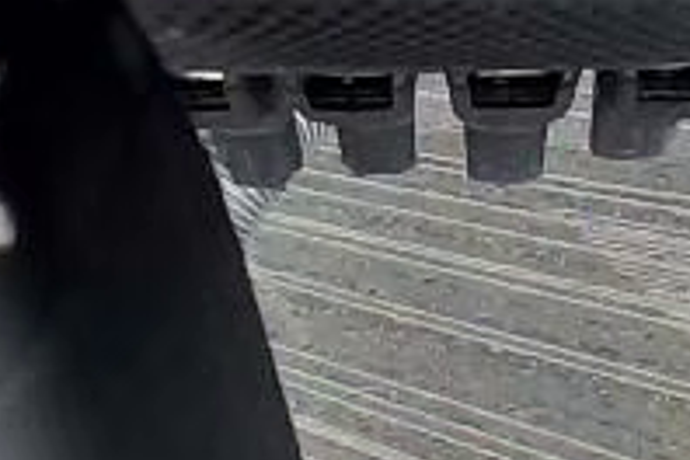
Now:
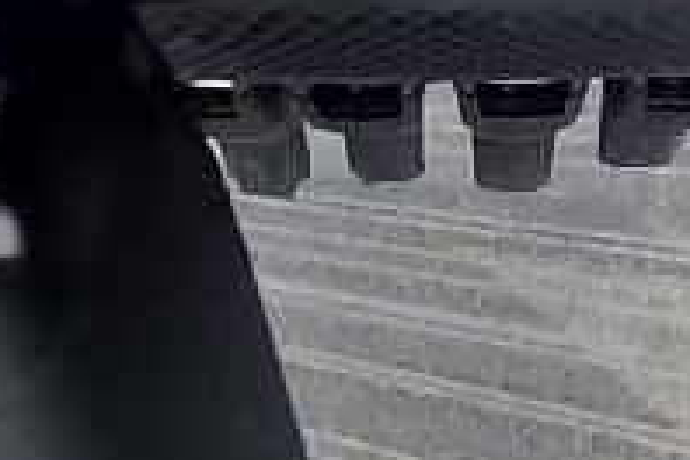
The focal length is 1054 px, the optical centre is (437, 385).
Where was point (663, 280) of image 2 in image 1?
out of view
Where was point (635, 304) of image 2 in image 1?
out of view
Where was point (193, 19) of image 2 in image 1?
on the gripper
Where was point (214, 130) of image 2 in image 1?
on the gripper
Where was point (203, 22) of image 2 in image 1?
on the gripper
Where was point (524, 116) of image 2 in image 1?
on the gripper
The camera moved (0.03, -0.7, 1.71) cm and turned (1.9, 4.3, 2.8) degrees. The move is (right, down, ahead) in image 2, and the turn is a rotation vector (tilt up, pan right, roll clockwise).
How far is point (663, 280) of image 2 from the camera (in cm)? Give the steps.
Match in image 1: out of view, so can't triangulate
Depth by eye ≈ 69.5 cm
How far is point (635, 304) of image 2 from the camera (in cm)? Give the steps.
Match in image 1: out of view, so can't triangulate
Depth by eye ≈ 70.6 cm
